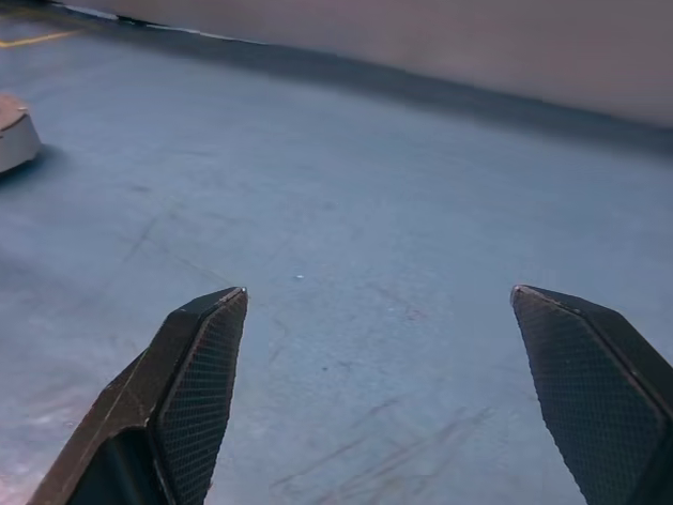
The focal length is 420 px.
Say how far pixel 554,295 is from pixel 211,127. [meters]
0.367 m
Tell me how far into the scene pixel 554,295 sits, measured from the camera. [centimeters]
9.0 cm
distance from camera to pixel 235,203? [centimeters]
29.2 cm
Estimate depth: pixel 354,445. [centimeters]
16.4 cm
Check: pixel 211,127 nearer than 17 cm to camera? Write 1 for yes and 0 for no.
0
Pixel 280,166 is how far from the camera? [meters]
0.340 m
